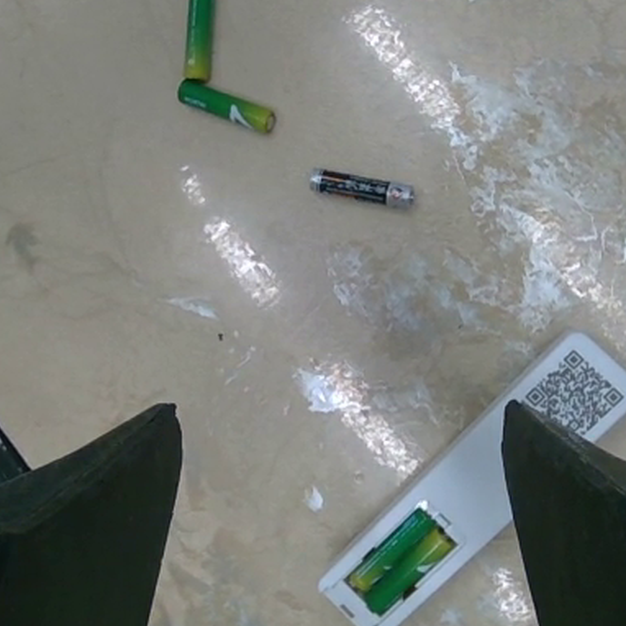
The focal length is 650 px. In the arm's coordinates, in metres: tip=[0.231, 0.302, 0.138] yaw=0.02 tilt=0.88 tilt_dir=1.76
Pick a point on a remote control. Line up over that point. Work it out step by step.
Remote control: at (472, 494)
Where the gripper would land: (403, 377)
Error right in the picture ≈ 0.029 m
Error up in the picture ≈ -0.044 m
Picture right, in the arm's axes = (cos(yaw), sin(yaw)) = (cos(0.02), sin(0.02)) = (1.000, 0.020)
Picture up, in the arm's axes = (-sin(yaw), cos(yaw)) = (-0.020, 1.000)
Move = error right × picture right + error up × picture up = 0.029 × (1.000, 0.020) + (-0.044) × (-0.020, 1.000) = (0.030, -0.043) m
Goal = tip + move = (0.231, 0.302) + (0.030, -0.043) = (0.261, 0.259) m
Distance to move = √(0.030² + (-0.043)²) = 0.052 m
Lined up before the move (within 0.02 m)? 0.052 ≥ 0.02, so no
